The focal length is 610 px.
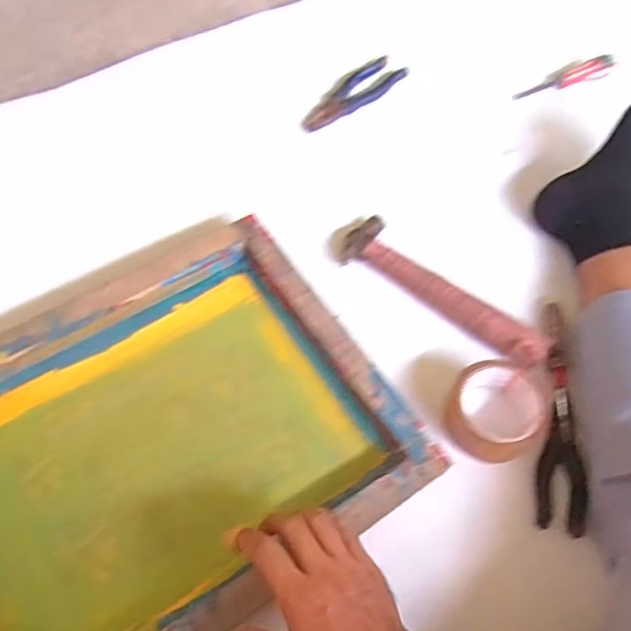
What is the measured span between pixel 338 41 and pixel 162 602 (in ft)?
2.598

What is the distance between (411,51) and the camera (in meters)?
0.902

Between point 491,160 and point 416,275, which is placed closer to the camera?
point 416,275

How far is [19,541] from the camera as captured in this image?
539mm

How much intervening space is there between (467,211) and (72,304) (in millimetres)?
479

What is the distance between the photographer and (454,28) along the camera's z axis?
938 mm

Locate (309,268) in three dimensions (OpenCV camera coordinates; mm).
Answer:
(-7, -56, 724)

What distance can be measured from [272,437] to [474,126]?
0.514m

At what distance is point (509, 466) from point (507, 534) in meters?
0.064

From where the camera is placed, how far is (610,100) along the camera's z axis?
873 millimetres

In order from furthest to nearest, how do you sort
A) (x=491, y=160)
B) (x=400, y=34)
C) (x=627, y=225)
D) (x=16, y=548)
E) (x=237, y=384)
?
(x=400, y=34), (x=491, y=160), (x=627, y=225), (x=237, y=384), (x=16, y=548)

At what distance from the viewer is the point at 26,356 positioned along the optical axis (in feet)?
1.977

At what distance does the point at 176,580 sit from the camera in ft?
1.791

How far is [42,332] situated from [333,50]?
58.7 centimetres

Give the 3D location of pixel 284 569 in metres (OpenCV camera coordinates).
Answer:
(-0.023, 0.191, 0.456)

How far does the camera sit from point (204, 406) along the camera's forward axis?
2.084 feet

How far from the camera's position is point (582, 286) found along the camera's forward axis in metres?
0.701

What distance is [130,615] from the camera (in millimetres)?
526

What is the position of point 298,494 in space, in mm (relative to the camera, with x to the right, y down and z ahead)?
(-16, 173, 583)

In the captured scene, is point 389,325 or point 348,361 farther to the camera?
point 389,325

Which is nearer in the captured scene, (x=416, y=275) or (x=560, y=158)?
(x=416, y=275)

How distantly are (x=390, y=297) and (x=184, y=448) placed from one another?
28.4 cm

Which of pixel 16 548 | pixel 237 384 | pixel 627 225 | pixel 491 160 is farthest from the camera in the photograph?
pixel 491 160
